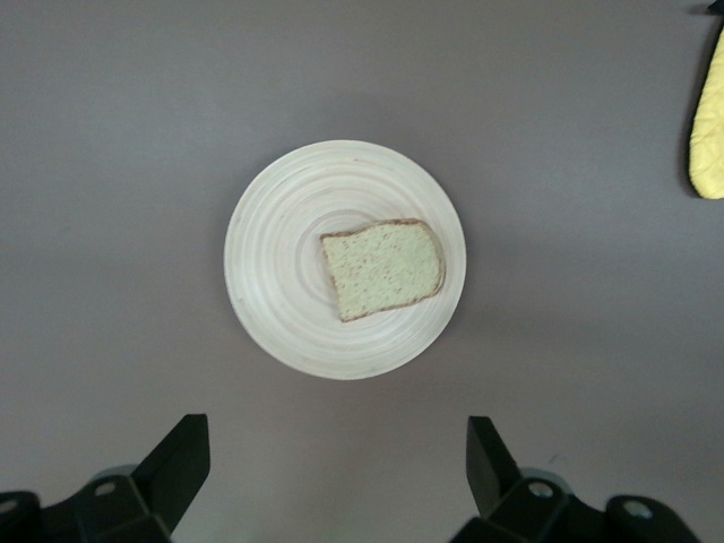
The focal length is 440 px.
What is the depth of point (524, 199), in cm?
57.8
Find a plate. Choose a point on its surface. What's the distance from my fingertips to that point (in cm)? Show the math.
Where the fingertips would meet: pixel (338, 442), depth ≈ 16.4 cm
Plate: pixel (330, 186), depth ≈ 55.9 cm
Ahead = object depth - fingertip depth = 55.9 - 16.4 = 39.5 cm
Right of the fingertips ≈ -3.4 cm
Down from the fingertips ≈ -17.7 cm
Distance = √(ahead² + right² + down²) = √(39.5² + (-3.4)² + (-17.7)²) = 43.4 cm
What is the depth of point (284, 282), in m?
0.583
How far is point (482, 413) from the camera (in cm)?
63.6
